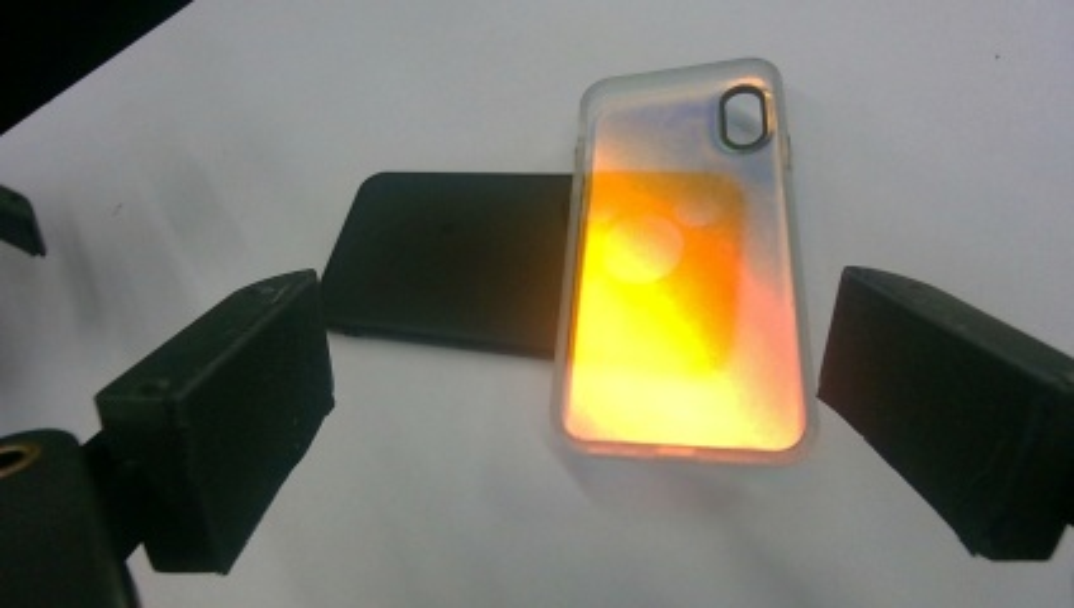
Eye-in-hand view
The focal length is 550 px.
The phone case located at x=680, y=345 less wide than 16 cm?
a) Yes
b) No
a

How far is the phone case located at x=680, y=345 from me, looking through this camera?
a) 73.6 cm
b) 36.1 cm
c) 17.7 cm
c

